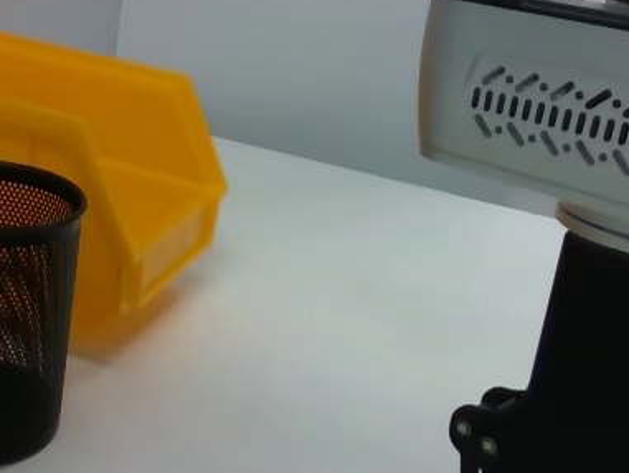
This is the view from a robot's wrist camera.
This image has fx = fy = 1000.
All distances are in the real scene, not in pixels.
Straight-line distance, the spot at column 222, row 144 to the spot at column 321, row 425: 467mm.
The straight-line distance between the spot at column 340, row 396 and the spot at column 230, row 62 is 527mm.
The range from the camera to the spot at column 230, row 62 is 965mm.
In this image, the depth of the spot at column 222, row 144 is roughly 904mm.
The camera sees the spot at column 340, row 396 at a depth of 510mm.
